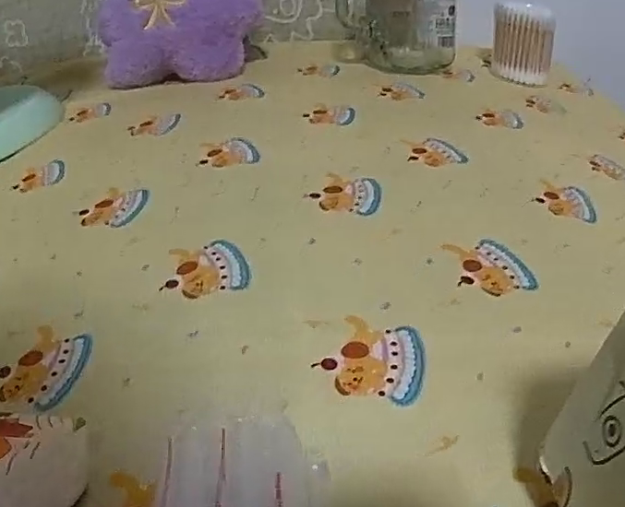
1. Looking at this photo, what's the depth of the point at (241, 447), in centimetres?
about 13.0 centimetres
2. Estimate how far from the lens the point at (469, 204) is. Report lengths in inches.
about 11.0 inches
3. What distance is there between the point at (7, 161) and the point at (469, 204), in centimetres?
about 29.8 centimetres
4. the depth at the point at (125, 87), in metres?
about 0.464 metres
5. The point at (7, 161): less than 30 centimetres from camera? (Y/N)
N
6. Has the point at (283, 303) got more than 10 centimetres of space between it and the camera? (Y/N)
Y
